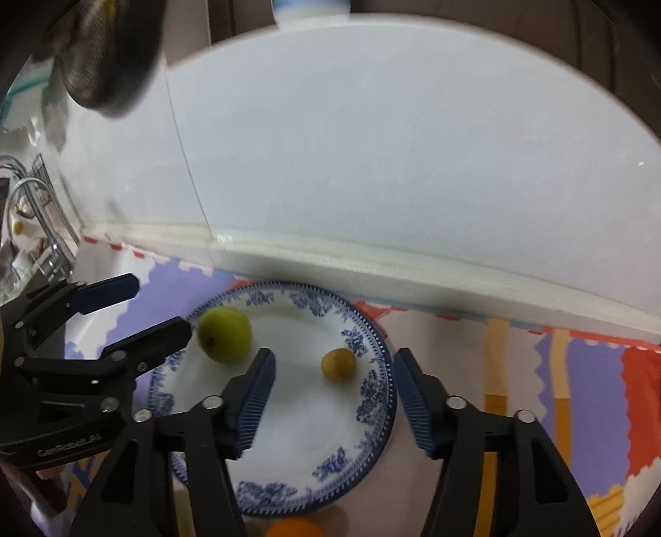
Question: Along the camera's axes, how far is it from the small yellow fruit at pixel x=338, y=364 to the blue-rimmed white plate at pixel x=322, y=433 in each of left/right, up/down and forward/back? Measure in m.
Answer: 0.012m left, 0.050m down, 0.020m back

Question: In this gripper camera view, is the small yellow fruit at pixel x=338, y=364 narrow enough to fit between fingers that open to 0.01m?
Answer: no

